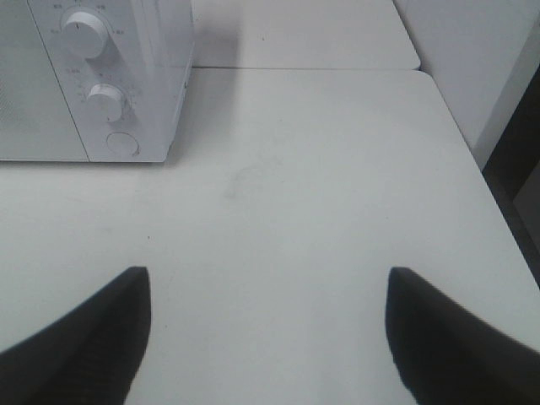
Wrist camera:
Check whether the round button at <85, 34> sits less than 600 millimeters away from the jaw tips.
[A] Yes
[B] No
[A] Yes
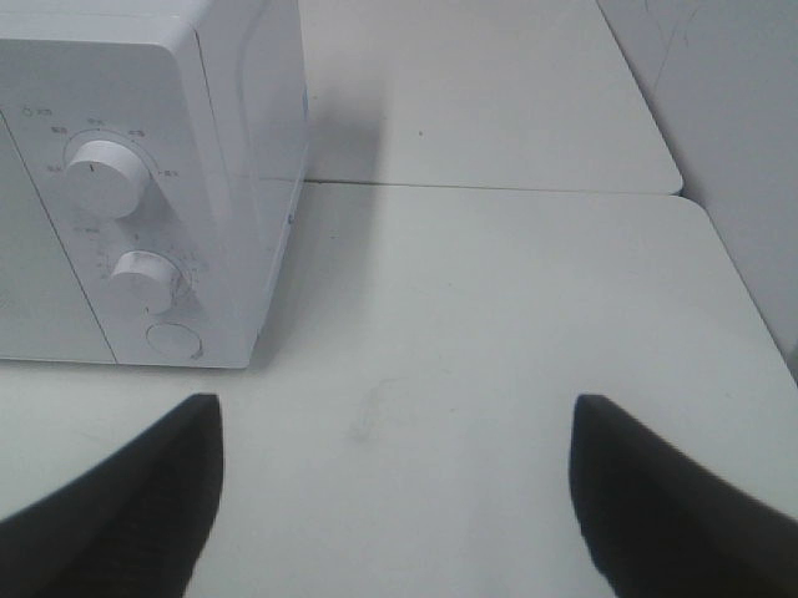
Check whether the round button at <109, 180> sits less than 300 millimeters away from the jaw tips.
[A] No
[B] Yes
[B] Yes
